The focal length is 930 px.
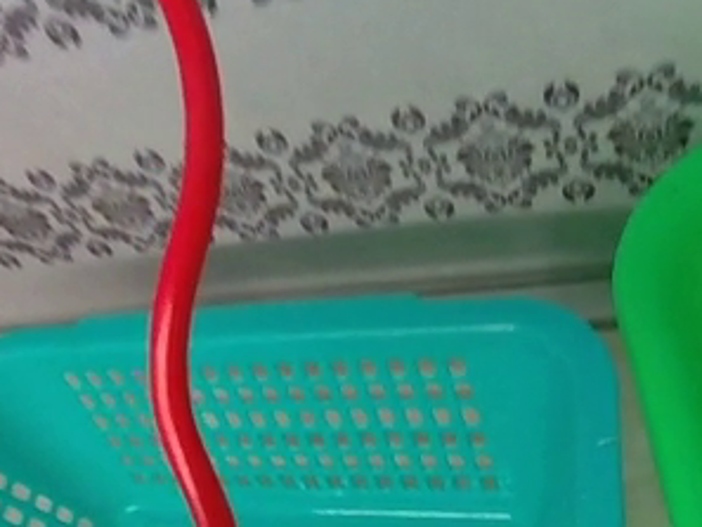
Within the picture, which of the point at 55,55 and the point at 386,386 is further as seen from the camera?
the point at 55,55

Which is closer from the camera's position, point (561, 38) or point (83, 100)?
point (561, 38)

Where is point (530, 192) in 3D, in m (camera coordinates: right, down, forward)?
(0.076, -0.030, 0.412)

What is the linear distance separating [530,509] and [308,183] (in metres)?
0.168

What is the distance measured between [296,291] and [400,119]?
13.5cm

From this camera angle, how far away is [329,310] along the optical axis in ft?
1.086

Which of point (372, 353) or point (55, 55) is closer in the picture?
point (372, 353)

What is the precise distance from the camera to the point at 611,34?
341 millimetres

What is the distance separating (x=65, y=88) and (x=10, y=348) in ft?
0.365

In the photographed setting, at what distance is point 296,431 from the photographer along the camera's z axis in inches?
14.43

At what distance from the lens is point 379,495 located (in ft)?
1.258

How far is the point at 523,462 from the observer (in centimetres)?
34.5

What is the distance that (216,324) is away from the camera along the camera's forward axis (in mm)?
344

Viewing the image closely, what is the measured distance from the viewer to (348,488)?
1.266ft

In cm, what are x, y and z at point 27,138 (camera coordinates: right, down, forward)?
(-14.7, -5.7, 41.1)

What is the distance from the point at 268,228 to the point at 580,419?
0.688 ft

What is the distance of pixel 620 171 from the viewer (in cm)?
39.6
